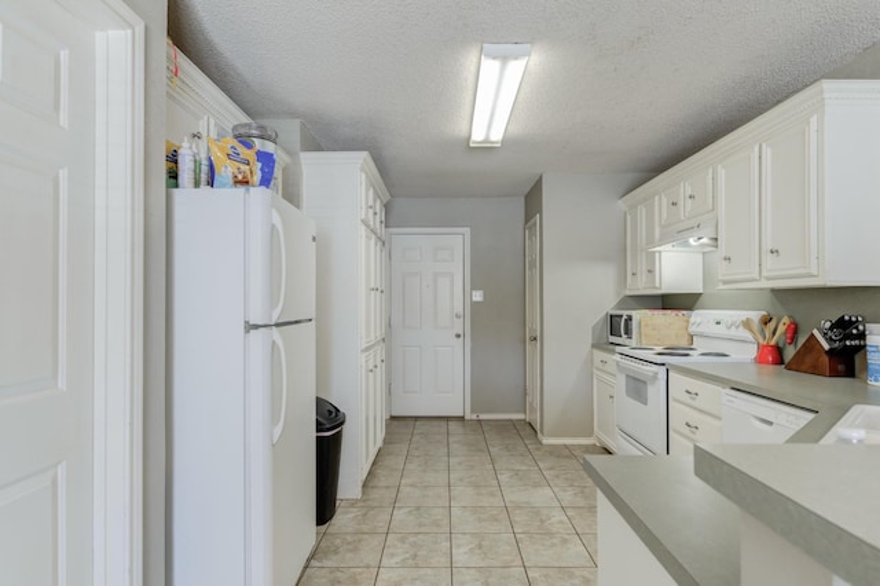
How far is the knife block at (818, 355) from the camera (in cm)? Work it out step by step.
Edge pixels: (785, 363), (854, 375)
Physical size parallel to the image plane ≈ 33.6 cm
Size in pixels = √((854 − 785)² + (375 − 363)²) = 70 px
Focal length ≈ 440 px
Depth = focal length × physical size / size in pixels = 440 × 33.6 / 70 = 211.2 cm
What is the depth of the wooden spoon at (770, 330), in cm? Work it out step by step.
Edge pixels: (772, 315), (766, 342)
Physical size parallel to the image plane ≈ 15.8 cm
Size in pixels = √((772 − 766)² + (342 − 315)²) = 28 px
Depth = focal length × physical size / size in pixels = 440 × 15.8 / 28 = 248.3 cm
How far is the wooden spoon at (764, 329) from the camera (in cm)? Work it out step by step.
Edge pixels: (767, 313), (762, 342)
Physical size parallel to the image plane ≈ 17.6 cm
Size in pixels = √((767 − 762)² + (342 − 313)²) = 29 px
Depth = focal length × physical size / size in pixels = 440 × 17.6 / 29 = 267.0 cm
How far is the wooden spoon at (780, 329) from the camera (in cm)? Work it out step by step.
Edge pixels: (775, 316), (775, 345)
Physical size parallel to the image plane ≈ 16.5 cm
Size in pixels = 345 − 316 = 29 px
Depth = focal length × physical size / size in pixels = 440 × 16.5 / 29 = 250.3 cm
